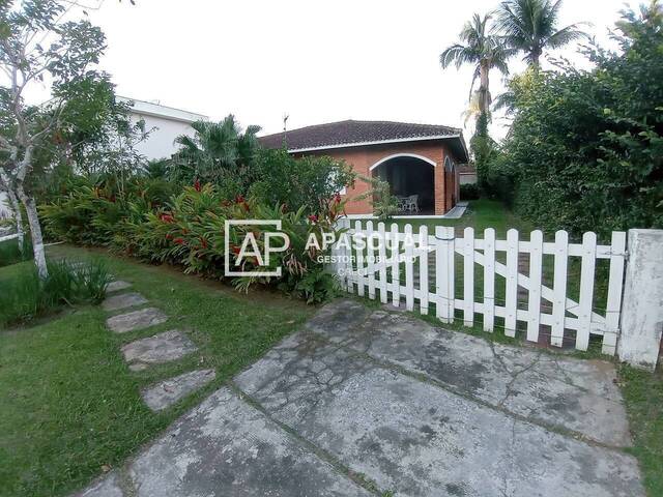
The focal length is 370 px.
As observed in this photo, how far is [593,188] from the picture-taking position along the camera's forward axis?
11.7 feet

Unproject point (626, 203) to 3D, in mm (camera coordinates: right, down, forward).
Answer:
(2667, -408, 3369)

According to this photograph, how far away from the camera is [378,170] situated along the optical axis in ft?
53.7

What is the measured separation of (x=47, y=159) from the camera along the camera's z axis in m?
5.57

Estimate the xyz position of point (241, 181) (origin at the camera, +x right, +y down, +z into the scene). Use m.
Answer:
(-2.04, -1.52, 8.48)

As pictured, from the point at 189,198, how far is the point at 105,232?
116 inches

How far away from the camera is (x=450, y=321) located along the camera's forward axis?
3.71 m

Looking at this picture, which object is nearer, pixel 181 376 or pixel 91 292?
pixel 181 376

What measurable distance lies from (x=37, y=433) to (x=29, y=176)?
4.74m

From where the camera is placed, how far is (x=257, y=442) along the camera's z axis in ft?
7.37

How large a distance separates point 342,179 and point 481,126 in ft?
78.8

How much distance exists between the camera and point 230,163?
38.5 feet

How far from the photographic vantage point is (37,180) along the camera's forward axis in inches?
236

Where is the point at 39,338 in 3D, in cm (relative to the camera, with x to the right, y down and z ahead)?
(-299, 92, 381)

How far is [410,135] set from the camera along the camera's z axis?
555 inches

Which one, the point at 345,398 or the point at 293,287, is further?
the point at 293,287

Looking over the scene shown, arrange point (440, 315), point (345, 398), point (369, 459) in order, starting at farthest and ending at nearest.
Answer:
point (440, 315) > point (345, 398) > point (369, 459)

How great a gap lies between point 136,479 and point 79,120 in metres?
4.54

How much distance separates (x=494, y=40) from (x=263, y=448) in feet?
95.7

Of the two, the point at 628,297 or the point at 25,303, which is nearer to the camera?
the point at 628,297

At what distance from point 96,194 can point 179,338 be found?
20.6 feet

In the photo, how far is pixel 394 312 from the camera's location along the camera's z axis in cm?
409

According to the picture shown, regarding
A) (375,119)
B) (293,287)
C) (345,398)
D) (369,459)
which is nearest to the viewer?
(369,459)
